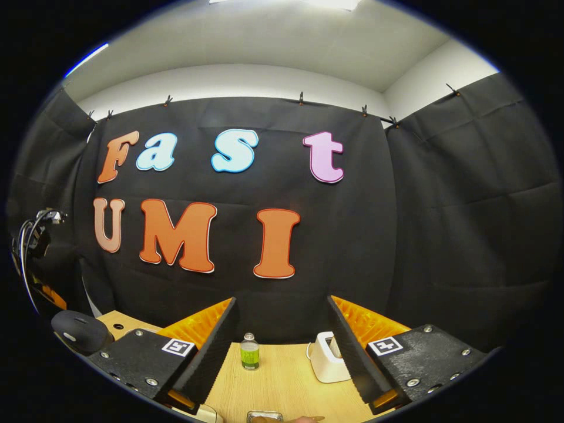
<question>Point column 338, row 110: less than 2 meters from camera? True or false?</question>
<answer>True</answer>
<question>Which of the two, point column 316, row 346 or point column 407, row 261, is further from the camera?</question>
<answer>I think point column 407, row 261.</answer>
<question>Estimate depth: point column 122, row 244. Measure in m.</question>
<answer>I'd estimate 0.616 meters.</answer>
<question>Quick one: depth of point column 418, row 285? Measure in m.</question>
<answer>Depth: 0.579 meters.</answer>
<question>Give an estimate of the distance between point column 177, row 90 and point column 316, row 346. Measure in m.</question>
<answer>I'd say 2.330 meters.</answer>
